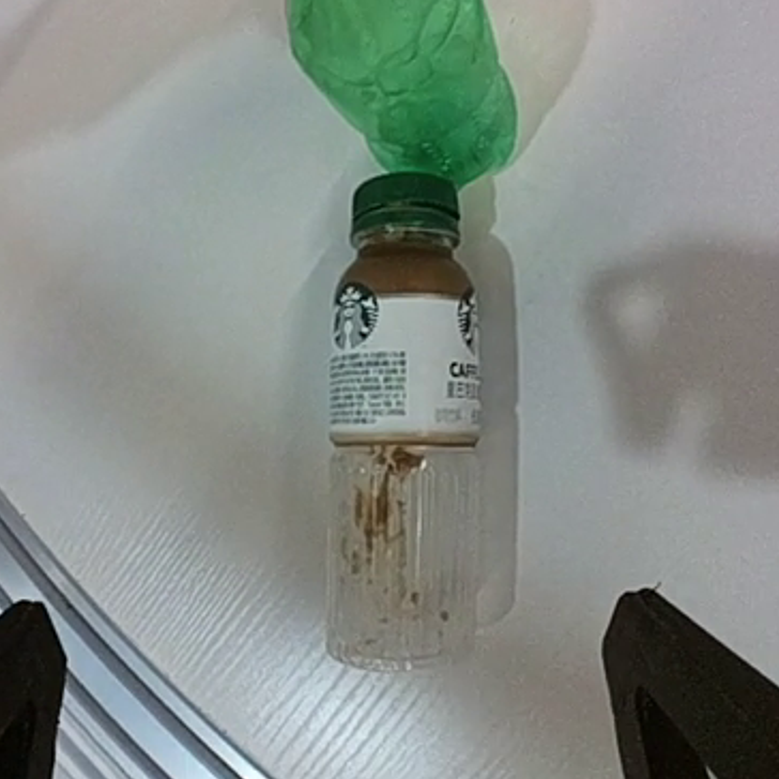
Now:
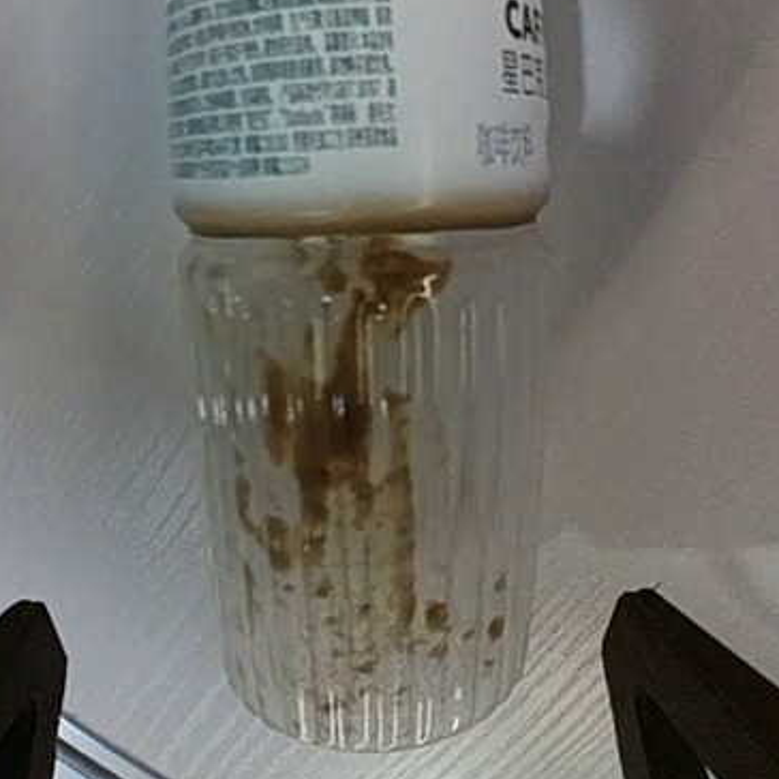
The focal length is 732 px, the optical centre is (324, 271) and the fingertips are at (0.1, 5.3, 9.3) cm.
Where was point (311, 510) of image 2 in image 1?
[368, 546]
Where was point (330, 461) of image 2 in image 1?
[376, 526]
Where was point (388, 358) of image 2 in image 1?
[398, 488]
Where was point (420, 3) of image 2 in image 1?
[416, 366]
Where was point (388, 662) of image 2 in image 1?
[393, 618]
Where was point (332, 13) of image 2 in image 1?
[386, 370]
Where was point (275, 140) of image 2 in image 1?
[365, 411]
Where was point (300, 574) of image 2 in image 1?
[361, 574]
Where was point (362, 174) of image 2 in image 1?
[393, 424]
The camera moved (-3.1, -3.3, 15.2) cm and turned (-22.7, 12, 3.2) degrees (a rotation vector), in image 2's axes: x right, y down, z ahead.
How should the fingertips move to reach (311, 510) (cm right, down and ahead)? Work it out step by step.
Same point in image 1: (368, 546)
Lens distortion: too large to triangulate
Estimated depth ≈ 8.6 cm
Right of the camera = (x - centre x) * depth / focal length = (311 - 324) * 8.6 / 732 = -0.2 cm
Down from the camera = (y - centre y) * depth / focal length = (510 - 271) * 8.6 / 732 = 2.8 cm
From the fingertips = (right, down, depth) - fingertips = (-0.2, 2.8, 8.6) - (0.1, 5.3, 9.3) = (-0.3, -2.5, -0.7) cm
Between the fingers? no
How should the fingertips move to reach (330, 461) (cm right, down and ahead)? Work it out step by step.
Same point in image 1: (376, 526)
Lens distortion: too large to triangulate
Estimated depth ≈ 8.4 cm
Right of the camera = (x - centre x) * depth / focal length = (330 - 324) * 8.4 / 732 = 0.1 cm
Down from the camera = (y - centre y) * depth / focal length = (461 - 271) * 8.4 / 732 = 2.2 cm
From the fingertips = (right, down, depth) - fingertips = (0.1, 2.2, 8.4) - (0.1, 5.3, 9.3) = (0.0, -3.1, -0.9) cm
Between the fingers? no
